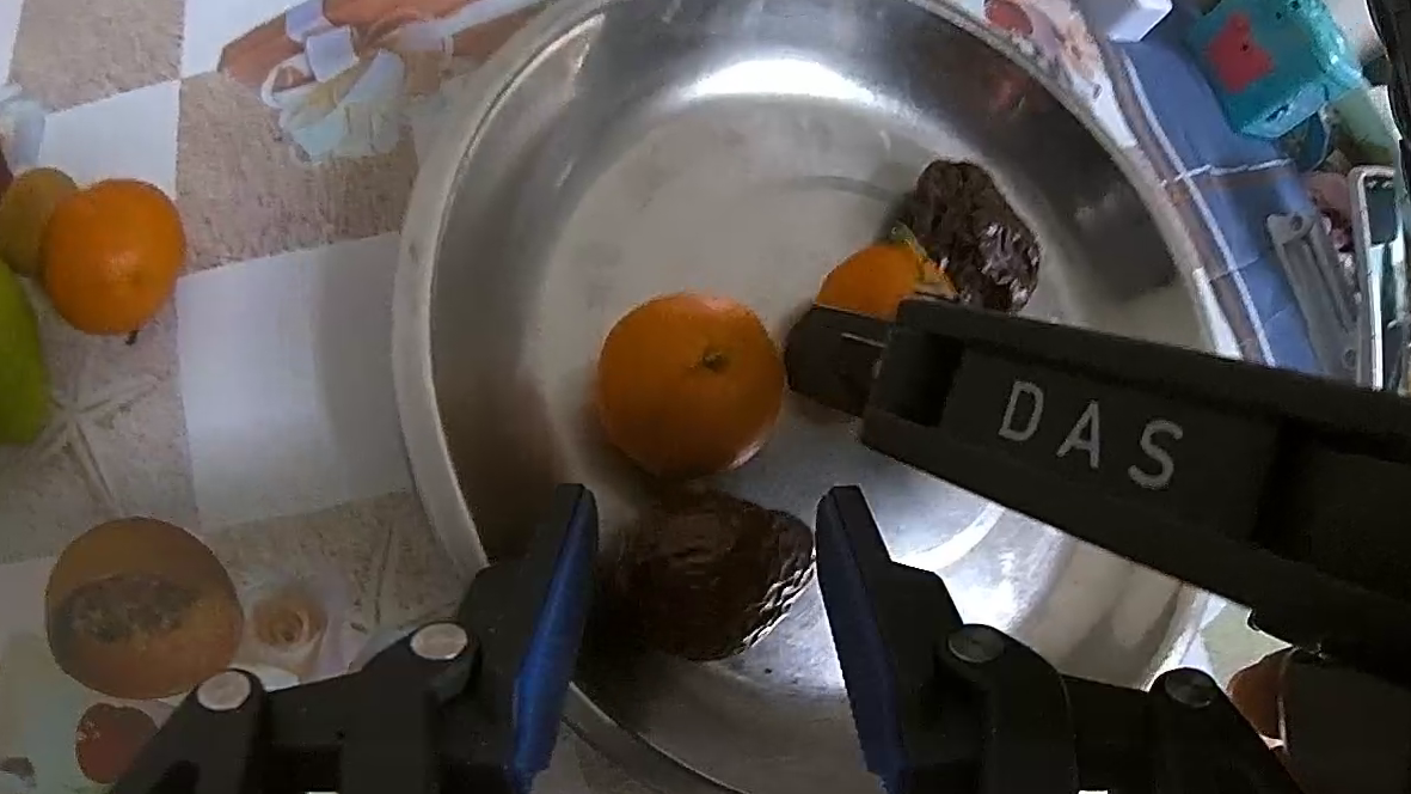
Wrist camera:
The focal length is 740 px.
Before I do anything, I need to know how wide the orange at (688, 389) is.
Answer: ~3.8 centimeters
Tell me the distance between the dark brown wrinkled fruit at (716, 567) and the steel bowl at (722, 124).
Answer: ~12.5 centimeters
hey which is further back, the steel bowl or the orange at (688, 389)
Answer: the steel bowl
